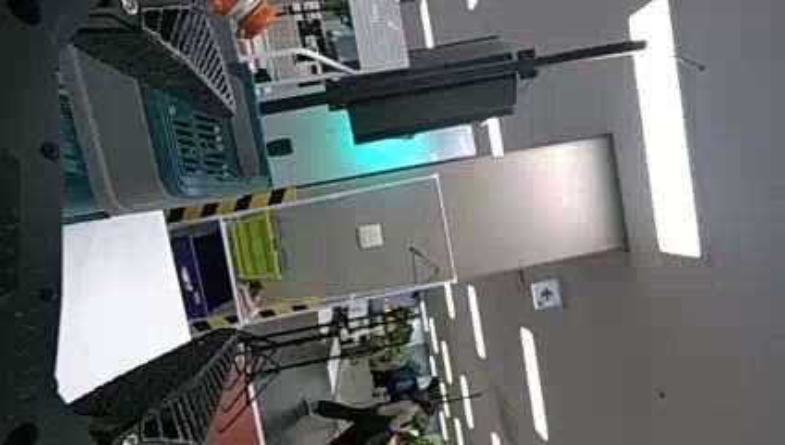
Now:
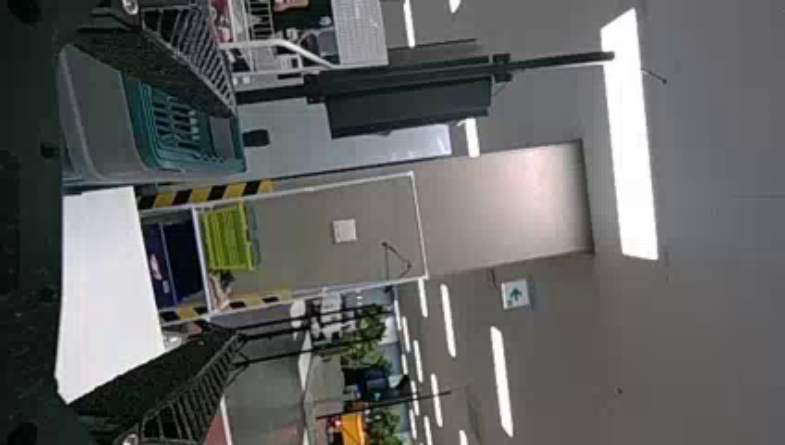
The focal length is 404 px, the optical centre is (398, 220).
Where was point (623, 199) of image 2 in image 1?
[658, 194]
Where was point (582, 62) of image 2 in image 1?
[611, 53]
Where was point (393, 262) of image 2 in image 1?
[420, 266]
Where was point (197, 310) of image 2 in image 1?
[228, 319]
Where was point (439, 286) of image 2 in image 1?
[467, 289]
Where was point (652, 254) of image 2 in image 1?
[694, 251]
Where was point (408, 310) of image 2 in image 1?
[435, 313]
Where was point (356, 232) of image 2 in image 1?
[382, 238]
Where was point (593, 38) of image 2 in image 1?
[621, 27]
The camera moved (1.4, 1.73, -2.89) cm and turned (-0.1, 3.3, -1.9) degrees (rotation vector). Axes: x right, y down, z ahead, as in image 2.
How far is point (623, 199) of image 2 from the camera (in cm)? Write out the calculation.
Same point in image 1: (658, 194)
Lens distortion: small
Without the rotation = (658, 194) rotated by (0.1, -3.3, 1.9) degrees = (627, 202)
Parallax in x = 627 − 623 = 4 px, too small to triangulate
Depth ≈ 215.5 cm
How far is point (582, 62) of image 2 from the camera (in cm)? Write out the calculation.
Same point in image 1: (611, 53)
Lens distortion: small
Without the rotation = (611, 53) rotated by (0.1, -3.3, 1.9) degrees = (587, 63)
Parallax in x = 587 − 582 = 5 px, too small to triangulate
Depth ≈ 169.7 cm
